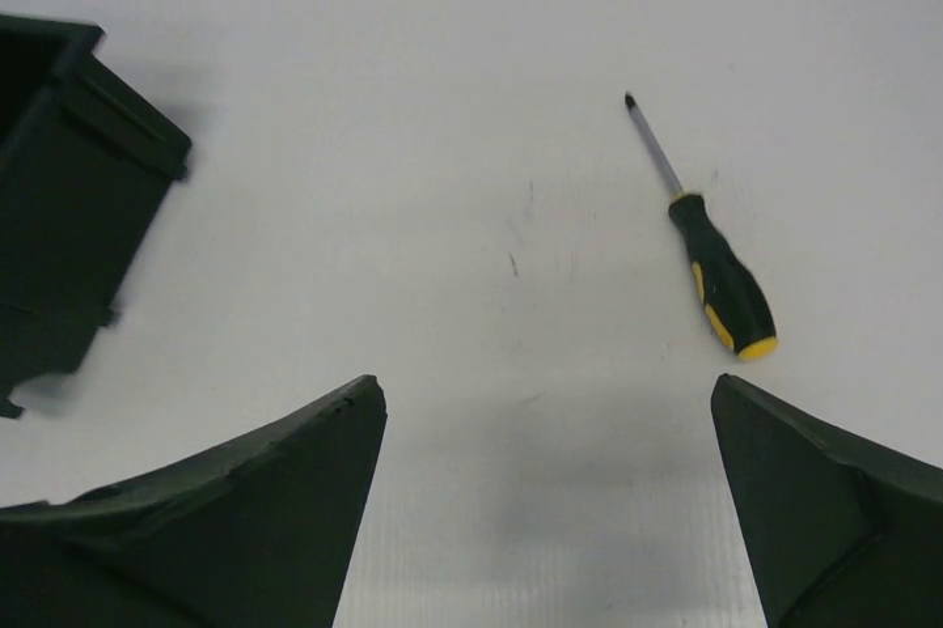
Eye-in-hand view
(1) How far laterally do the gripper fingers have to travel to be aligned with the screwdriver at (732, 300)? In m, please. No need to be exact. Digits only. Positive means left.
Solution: -0.08
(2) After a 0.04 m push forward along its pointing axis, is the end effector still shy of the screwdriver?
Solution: Yes
